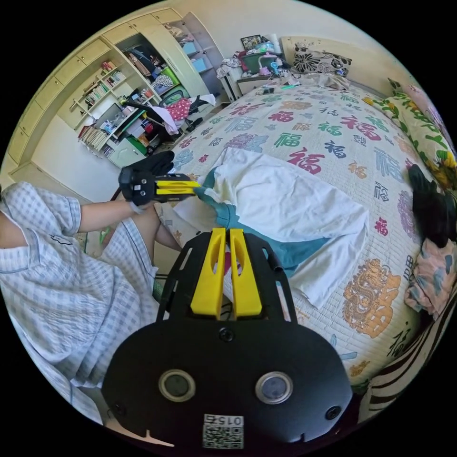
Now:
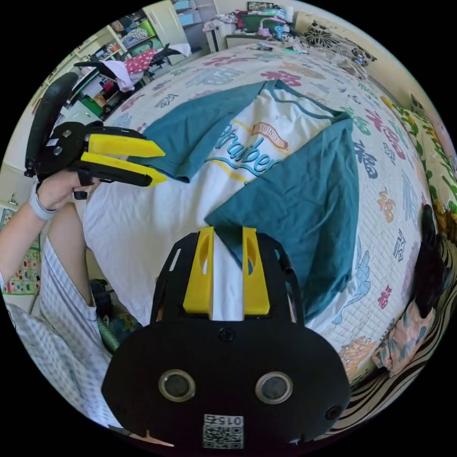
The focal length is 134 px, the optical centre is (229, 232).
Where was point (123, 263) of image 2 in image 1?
[198, 221]
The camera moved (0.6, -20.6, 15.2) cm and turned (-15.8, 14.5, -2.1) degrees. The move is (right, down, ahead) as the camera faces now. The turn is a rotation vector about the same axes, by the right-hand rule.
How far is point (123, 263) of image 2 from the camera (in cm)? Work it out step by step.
In image 1: (198, 221)
Lens distortion: too large to triangulate
Depth by eye ≈ 20.3 cm
